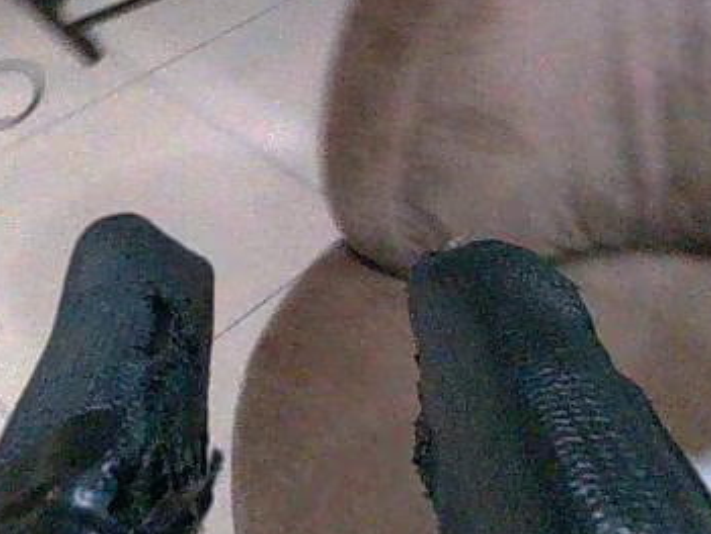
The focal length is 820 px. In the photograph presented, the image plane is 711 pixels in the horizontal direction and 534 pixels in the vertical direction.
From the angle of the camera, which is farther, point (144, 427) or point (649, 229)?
point (649, 229)

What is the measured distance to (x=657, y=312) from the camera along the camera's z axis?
629mm

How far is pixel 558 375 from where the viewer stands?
0.234ft

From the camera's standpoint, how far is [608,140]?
1.951ft

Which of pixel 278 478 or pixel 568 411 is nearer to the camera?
pixel 568 411

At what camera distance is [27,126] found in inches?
52.39

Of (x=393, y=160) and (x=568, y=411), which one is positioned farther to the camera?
(x=393, y=160)

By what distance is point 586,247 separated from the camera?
2.171ft

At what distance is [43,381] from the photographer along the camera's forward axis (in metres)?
0.068

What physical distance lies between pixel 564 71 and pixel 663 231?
0.174m

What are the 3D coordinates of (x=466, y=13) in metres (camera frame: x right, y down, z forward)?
(0.071, -0.162, 0.523)

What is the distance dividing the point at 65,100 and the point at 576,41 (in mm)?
1062

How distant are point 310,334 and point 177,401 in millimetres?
551

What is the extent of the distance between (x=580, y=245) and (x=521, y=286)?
1.942ft

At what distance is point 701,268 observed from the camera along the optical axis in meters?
0.668

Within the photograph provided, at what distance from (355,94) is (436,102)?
0.186ft

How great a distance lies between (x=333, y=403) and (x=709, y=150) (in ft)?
1.047

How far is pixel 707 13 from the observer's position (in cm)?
55.8

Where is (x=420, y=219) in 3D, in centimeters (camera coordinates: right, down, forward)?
(4.5, -3.4, 58.9)

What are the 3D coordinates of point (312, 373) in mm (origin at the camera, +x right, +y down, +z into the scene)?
(-31, 74, 592)

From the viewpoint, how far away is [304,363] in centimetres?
60.2
